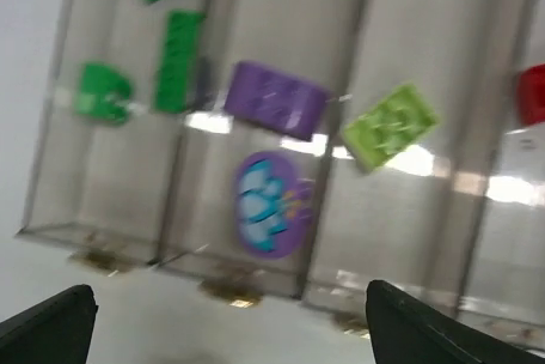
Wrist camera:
Q: If the items were listed from top to bottom as they appear in the image, would the green brick seen at column 184, row 24 come after the green lego seen at column 383, row 132?
A: no
Q: If the image's left-right axis were reversed, which side of the purple lego seen at column 285, row 103 would the green lego seen at column 383, row 132 be on: left or right?
A: left
Q: Someone told to hand over the right one of the purple lego seen at column 285, row 103 and the green brick seen at column 184, row 24, as seen in this photo, gives the purple lego seen at column 285, row 103. Was that wrong?
A: no
Q: Which direction, left or right as seen by the camera, moves the green brick seen at column 184, row 24 horizontally farther from the green lego seen at column 383, row 132?
A: left
